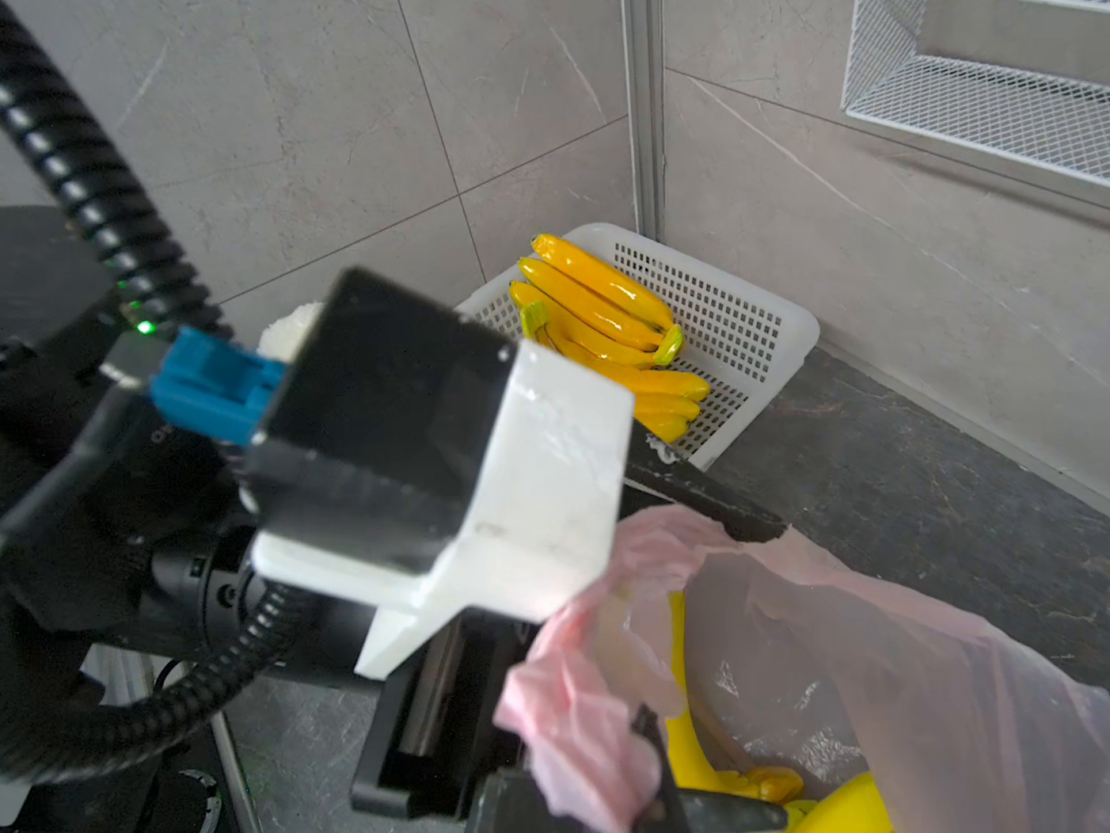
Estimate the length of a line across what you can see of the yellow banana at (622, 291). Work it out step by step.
Physical size ≈ 18.1 cm
Opposite edges: (535, 237), (674, 323)
Apparent size = √((674 − 535)² + (323 − 237)²) = 163 px
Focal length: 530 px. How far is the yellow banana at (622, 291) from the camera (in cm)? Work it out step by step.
Depth = focal length × physical size / apparent size = 530 × 18.1 / 163 = 58.9 cm
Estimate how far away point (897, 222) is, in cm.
54.9
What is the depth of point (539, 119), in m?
0.64
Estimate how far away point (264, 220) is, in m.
0.50
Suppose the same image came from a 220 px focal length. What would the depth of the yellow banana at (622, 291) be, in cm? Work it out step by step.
Depth = focal length × physical size / apparent size = 220 × 18.1 / 163 = 24.4 cm
